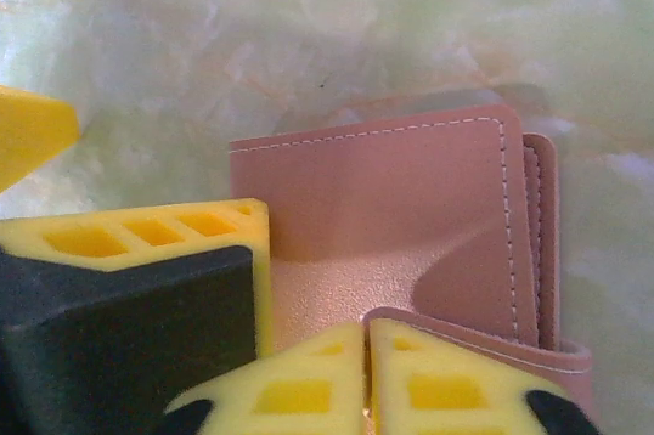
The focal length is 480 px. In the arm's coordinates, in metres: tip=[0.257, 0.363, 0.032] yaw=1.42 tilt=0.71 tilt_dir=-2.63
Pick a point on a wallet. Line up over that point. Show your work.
Wallet: at (413, 219)
Where the gripper would land: (408, 321)
Error right in the picture ≈ 0.005 m
Error up in the picture ≈ 0.024 m
Picture right, in the arm's axes = (cos(yaw), sin(yaw)) = (cos(1.42), sin(1.42)) = (0.150, 0.989)
Picture up, in the arm's axes = (-sin(yaw), cos(yaw)) = (-0.989, 0.150)
Move = error right × picture right + error up × picture up = 0.005 × (0.150, 0.989) + 0.024 × (-0.989, 0.150) = (-0.023, 0.009) m
New position = tip + move = (0.257, 0.363) + (-0.023, 0.009) = (0.234, 0.372) m
Length of the move = √((-0.023)² + 0.009²) = 0.025 m
Already lined up (within 0.02 m)? 0.025 ≥ 0.02, so no
